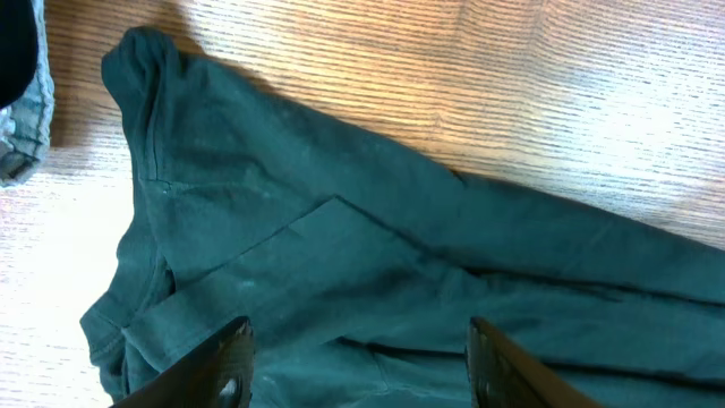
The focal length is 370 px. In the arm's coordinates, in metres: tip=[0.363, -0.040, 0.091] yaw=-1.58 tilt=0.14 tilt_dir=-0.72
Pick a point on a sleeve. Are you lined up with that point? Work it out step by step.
Sleeve: at (148, 78)
Where the gripper would land: (344, 205)
Offset right in the image ≈ -0.083 m
Offset up in the image ≈ 0.061 m
Image right, in the arm's axes = (cos(yaw), sin(yaw)) = (cos(-1.58), sin(-1.58)) = (-0.009, -1.000)
Image up, in the arm's axes = (-sin(yaw), cos(yaw)) = (1.000, -0.009)
Move = offset right · image right + offset up · image up = -0.083 · (-0.009, -1.000) + 0.061 · (1.000, -0.009) = (0.062, 0.082) m
New position = tip + move = (0.363, -0.040) + (0.062, 0.082) = (0.425, 0.042) m
Distance to move = √(0.062² + 0.082²) = 0.103 m
Lined up (within 0.02 m)? 0.103 ≥ 0.02, so no
